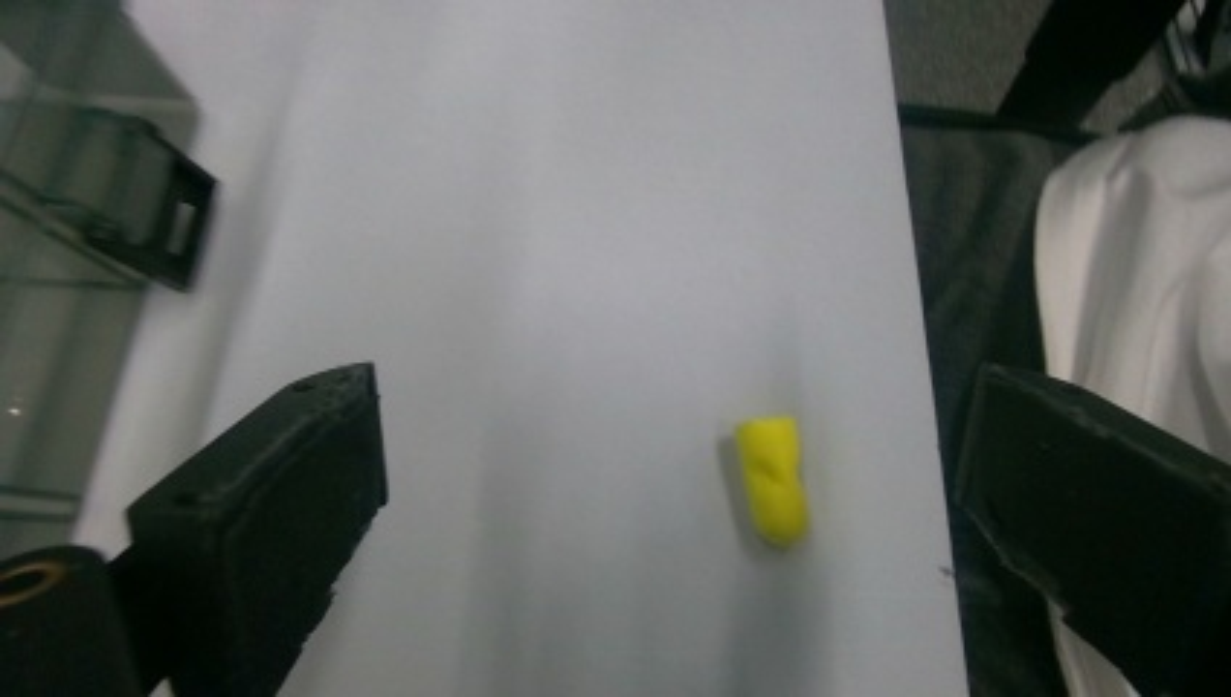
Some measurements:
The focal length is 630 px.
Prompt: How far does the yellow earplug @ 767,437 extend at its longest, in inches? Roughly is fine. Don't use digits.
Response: one inch

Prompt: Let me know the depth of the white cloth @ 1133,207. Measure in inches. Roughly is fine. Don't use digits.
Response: nine inches

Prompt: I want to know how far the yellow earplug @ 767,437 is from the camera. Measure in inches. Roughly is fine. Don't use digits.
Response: five inches

